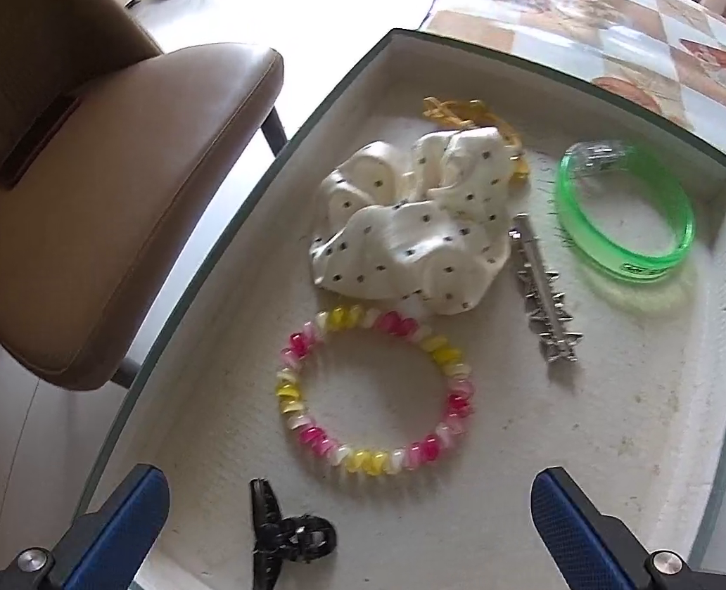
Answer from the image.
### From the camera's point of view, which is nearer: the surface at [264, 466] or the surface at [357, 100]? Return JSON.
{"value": "surface at [264, 466]"}

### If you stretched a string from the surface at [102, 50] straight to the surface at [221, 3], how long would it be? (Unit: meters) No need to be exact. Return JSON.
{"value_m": 1.29}

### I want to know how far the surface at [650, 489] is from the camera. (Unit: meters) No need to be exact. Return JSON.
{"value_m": 0.13}

